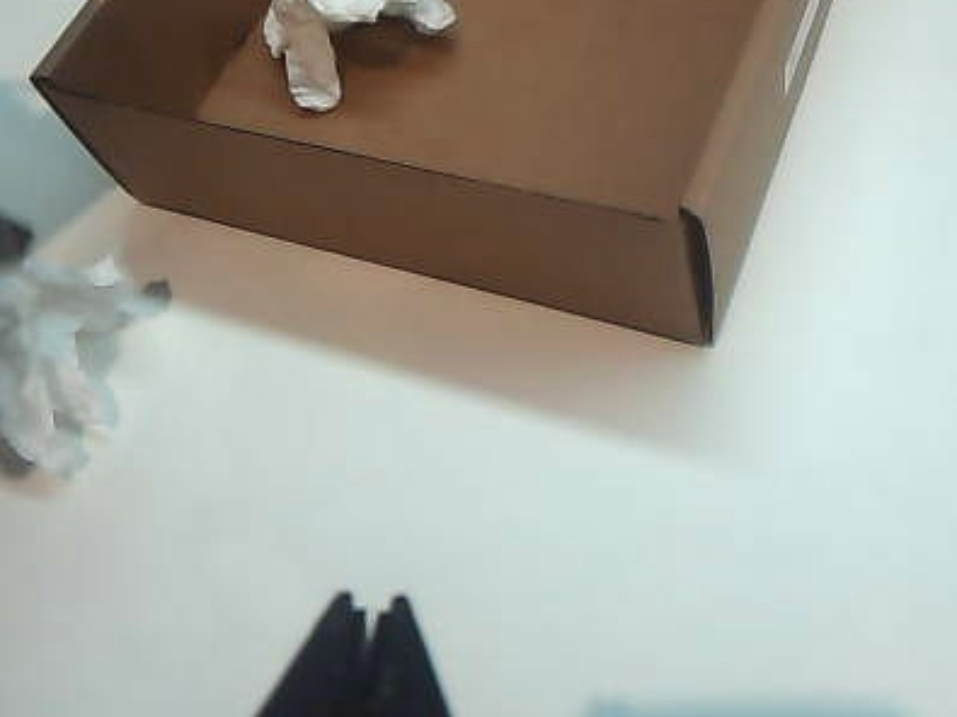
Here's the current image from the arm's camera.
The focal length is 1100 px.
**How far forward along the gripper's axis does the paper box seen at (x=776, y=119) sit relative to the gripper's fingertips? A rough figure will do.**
About 21 cm.

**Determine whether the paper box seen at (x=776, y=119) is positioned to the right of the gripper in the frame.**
Yes.

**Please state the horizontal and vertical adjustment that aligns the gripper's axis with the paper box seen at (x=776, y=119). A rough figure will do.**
Right: 9 cm and down: 5 cm.

